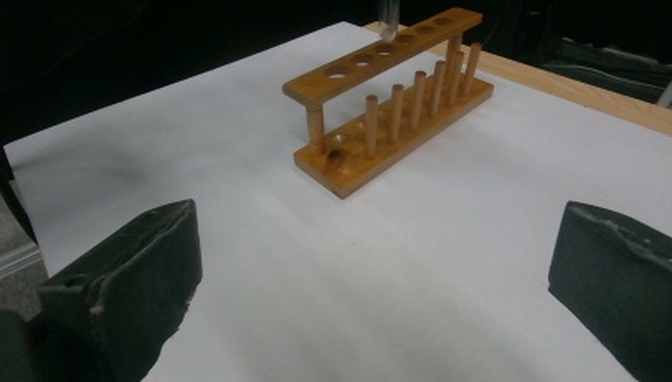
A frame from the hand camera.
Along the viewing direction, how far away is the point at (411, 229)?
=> It's roughly 0.281 meters from the lens.
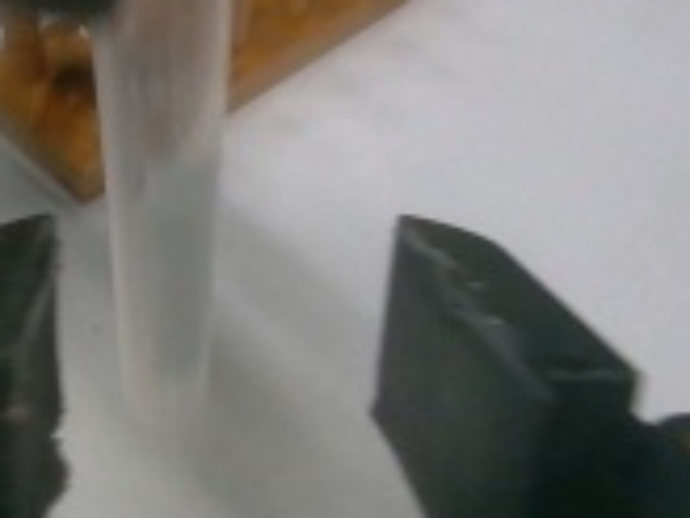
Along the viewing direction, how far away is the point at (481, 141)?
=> It's roughly 0.319 meters from the lens.
